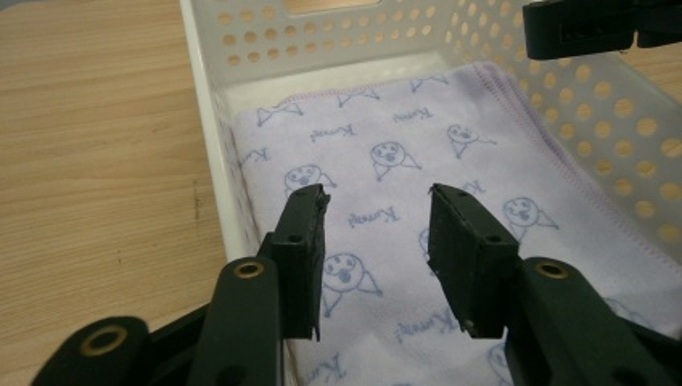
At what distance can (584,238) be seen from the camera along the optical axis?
0.598 ft

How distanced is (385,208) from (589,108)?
0.433 feet

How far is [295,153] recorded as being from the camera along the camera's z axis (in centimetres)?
19.9

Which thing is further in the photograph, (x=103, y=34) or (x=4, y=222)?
(x=103, y=34)

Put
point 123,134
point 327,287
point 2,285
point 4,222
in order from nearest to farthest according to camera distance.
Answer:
point 327,287 < point 2,285 < point 4,222 < point 123,134

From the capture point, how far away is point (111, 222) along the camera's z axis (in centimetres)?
20.3

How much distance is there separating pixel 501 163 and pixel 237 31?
19.6cm

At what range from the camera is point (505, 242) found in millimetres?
73

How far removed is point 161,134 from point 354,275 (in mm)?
177

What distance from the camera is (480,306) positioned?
0.253 ft

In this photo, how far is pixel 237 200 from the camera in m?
0.130

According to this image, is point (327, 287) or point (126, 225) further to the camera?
point (126, 225)

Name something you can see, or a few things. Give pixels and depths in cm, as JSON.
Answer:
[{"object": "towel", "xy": [386, 161], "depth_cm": 20.1}]

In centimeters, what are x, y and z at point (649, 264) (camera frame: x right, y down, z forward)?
(15.5, 3.6, 17.5)

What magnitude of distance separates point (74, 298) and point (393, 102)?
21.2 centimetres

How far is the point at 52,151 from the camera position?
23.1 centimetres

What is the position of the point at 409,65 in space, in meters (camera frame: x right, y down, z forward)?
(0.058, -0.110, 0.300)

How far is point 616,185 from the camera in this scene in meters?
0.192
